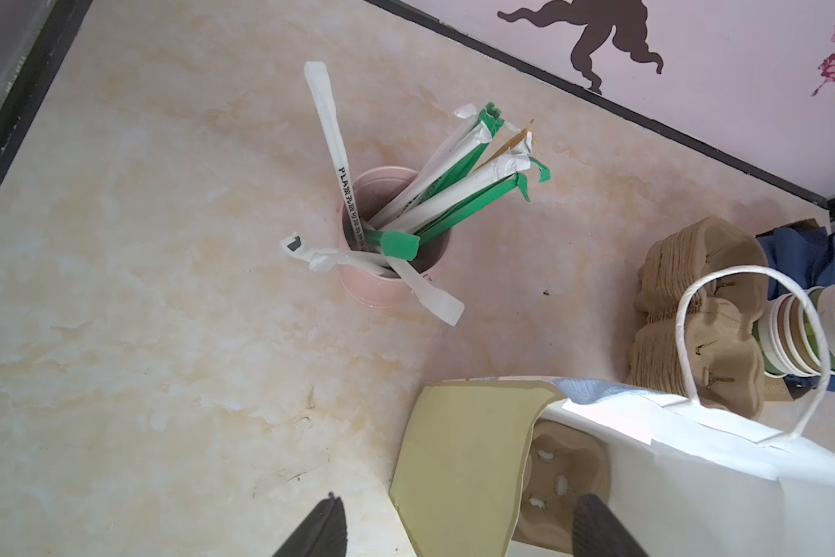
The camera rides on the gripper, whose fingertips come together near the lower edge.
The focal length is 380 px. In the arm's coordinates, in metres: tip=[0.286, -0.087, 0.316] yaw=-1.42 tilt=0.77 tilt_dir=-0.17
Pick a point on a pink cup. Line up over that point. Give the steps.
Pink cup: pixel (372, 197)
Where the gripper would land: (361, 438)
Gap right in the picture ≈ -0.007 m (as if seen from straight overhead; perspective puts the point's pixel right of the landing spot)
Gap up in the picture ≈ 0.199 m
Picture right, in the arm's axes = (cos(yaw), sin(yaw)) = (cos(-1.42), sin(-1.42)) = (0.150, -0.989)
Picture up, in the arm's axes = (-sin(yaw), cos(yaw)) = (0.989, 0.150)
Move = gap right * picture right + gap up * picture up = -0.007 * (0.150, -0.989) + 0.199 * (0.989, 0.150) = (0.196, 0.037) m
Target = tip + move = (0.286, -0.087) + (0.196, 0.037) = (0.482, -0.050) m
Distance to move = sqrt(0.196^2 + 0.037^2) = 0.199 m
Lined up before the move (within 0.02 m)? 0.199 >= 0.02, so no
